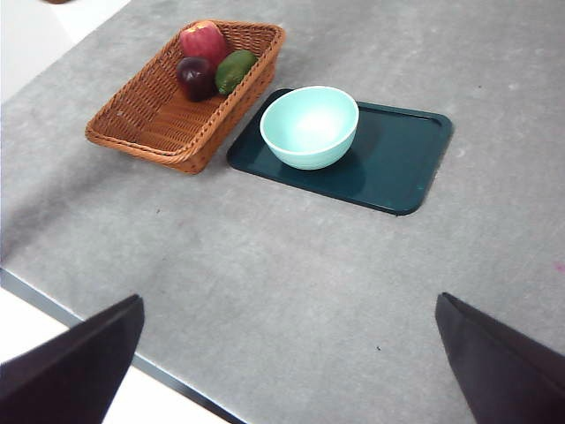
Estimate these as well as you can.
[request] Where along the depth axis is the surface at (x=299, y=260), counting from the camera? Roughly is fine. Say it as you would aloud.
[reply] forty-three centimetres
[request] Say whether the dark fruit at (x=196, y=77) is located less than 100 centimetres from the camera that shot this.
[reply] yes
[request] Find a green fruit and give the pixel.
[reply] (x=234, y=70)
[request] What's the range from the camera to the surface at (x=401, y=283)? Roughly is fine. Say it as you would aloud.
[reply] forty centimetres
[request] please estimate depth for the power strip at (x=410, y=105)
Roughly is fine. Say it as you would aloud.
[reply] no power strip in view
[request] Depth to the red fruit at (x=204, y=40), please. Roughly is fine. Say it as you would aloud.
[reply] sixty-one centimetres
